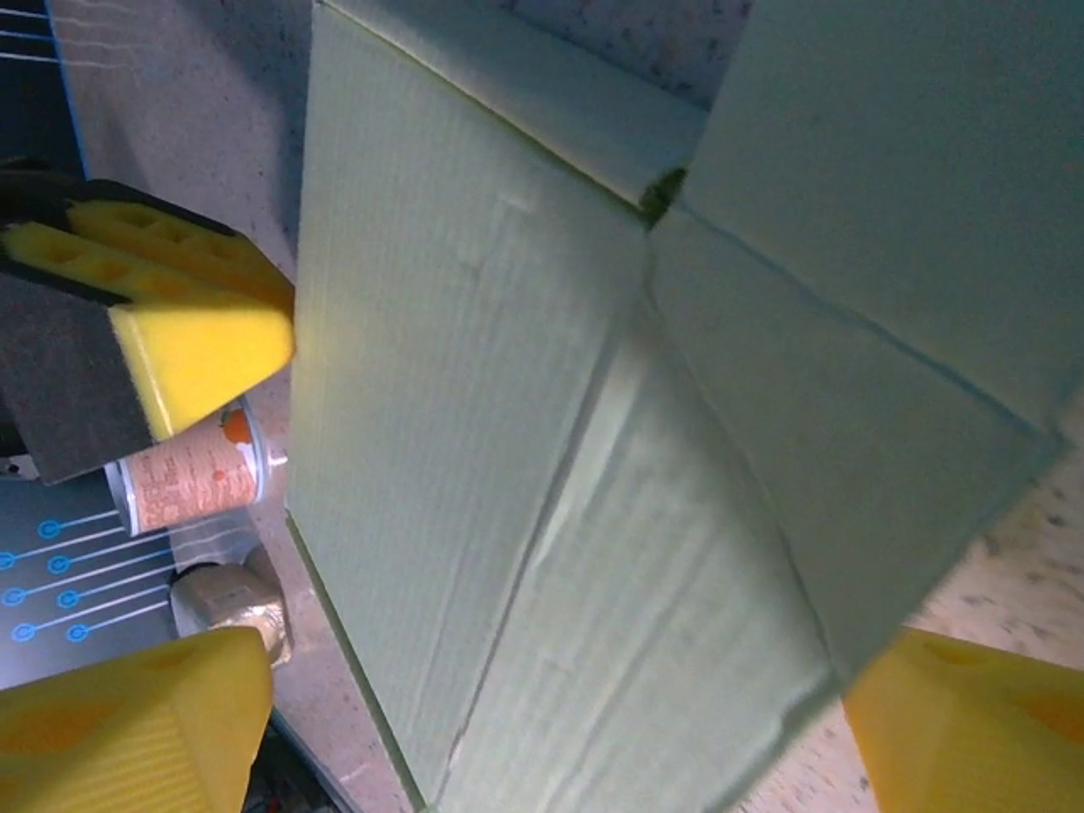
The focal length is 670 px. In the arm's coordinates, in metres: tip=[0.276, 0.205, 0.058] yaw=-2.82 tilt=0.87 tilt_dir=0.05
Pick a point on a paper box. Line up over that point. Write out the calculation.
Paper box: pixel (634, 470)
Going straight down, the gripper lands at: (596, 637)
Offset right in the image ≈ 0.006 m
Offset up in the image ≈ 0.028 m
Image right, in the arm's axes = (cos(yaw), sin(yaw)) = (cos(-2.82), sin(-2.82)) = (-0.949, -0.316)
Image up, in the arm's axes = (-sin(yaw), cos(yaw)) = (0.316, -0.949)
Move = offset right × image right + offset up × image up = 0.006 × (-0.949, -0.316) + 0.028 × (0.316, -0.949) = (0.003, -0.028) m
New position = tip + move = (0.276, 0.205) + (0.003, -0.028) = (0.279, 0.177) m
Length of the move = √(0.003² + (-0.028)²) = 0.028 m
Lined up already (within 0.02 m)? 0.028 ≥ 0.02, so no
